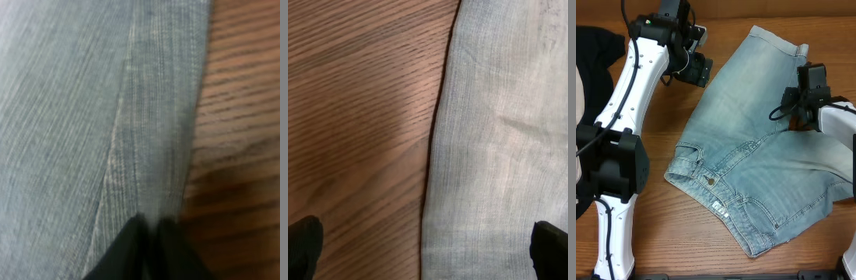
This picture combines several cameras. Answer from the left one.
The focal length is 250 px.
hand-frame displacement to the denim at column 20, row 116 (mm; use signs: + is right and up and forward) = (-61, 31, 39)
